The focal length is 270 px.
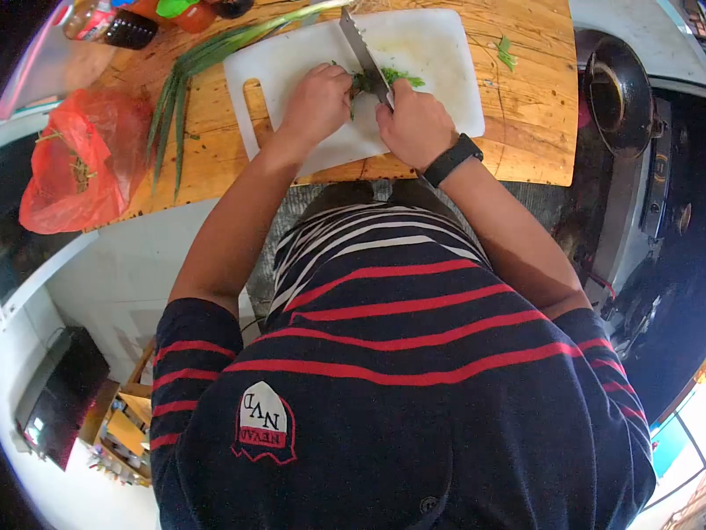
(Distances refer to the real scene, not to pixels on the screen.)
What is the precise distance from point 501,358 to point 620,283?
4.816ft

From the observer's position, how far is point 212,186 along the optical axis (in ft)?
1.40

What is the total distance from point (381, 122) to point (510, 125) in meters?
0.29

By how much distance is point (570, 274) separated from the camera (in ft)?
0.83

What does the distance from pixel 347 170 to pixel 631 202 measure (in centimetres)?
142.5

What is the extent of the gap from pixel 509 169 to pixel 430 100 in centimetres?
28.4

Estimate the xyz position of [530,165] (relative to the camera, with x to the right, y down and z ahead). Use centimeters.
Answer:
(34.7, -20.3, 43.1)

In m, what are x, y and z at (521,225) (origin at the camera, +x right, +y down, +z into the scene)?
(0.185, -0.046, 0.256)

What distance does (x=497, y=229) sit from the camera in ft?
0.85

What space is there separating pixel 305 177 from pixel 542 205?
1.57 metres

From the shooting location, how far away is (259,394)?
0.479 feet

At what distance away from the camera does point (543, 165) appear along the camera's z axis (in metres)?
0.43

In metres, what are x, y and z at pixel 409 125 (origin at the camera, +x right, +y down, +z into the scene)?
(0.056, -0.147, 0.255)

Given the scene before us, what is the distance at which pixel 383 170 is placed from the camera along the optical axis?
0.43 m

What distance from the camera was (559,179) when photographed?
1.448ft

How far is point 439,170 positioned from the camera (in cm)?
25.8

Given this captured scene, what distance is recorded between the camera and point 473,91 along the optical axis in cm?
35.4
